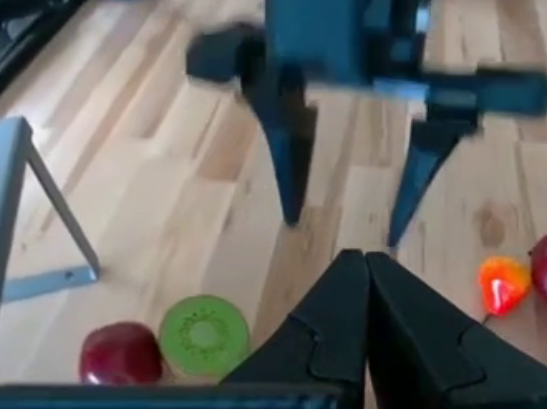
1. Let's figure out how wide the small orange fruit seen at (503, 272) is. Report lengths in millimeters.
Approx. 28 mm
